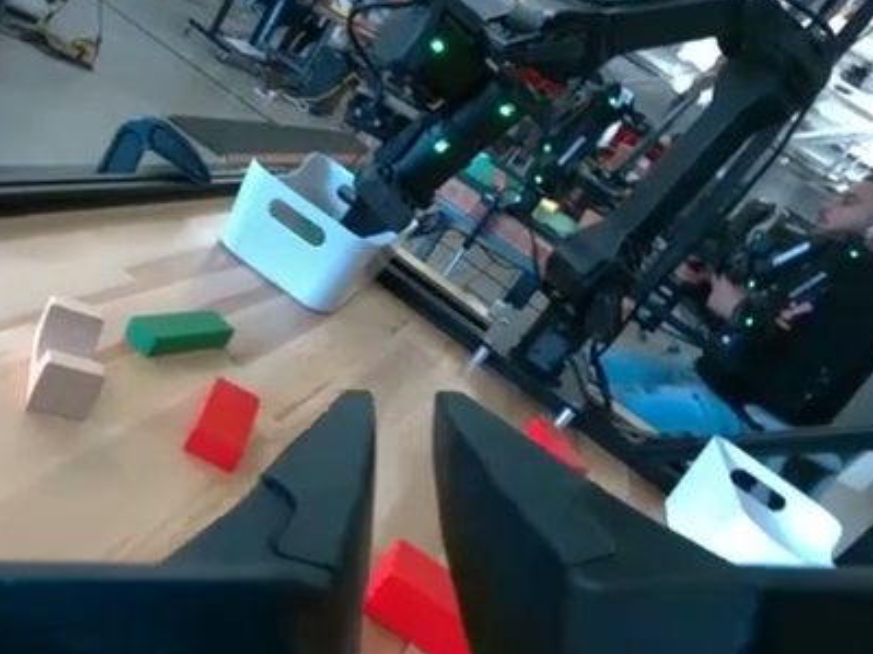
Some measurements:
**Which is closer: the small plain tan wooden block near (66, 375), the green bar block near (163, 333)?**
the small plain tan wooden block

**For a two-finger grasp, how wide is the small plain tan wooden block near (66, 375)? Use cm. Round it.**
about 3 centimetres

